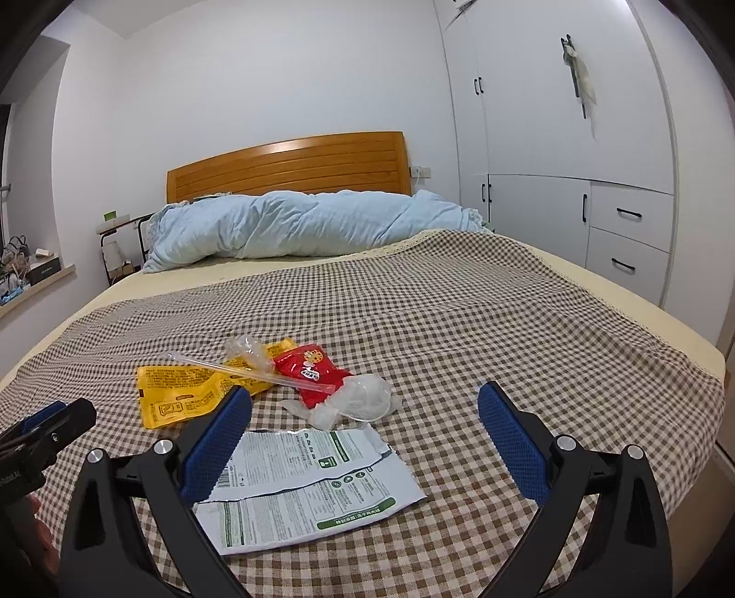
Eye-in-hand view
### Can the camera see the checked bed cover right now? Reply YES or NO.
YES

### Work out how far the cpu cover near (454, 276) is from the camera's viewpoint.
I can't see the cpu cover here.

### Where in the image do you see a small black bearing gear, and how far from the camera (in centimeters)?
No small black bearing gear in view, so I can't say.

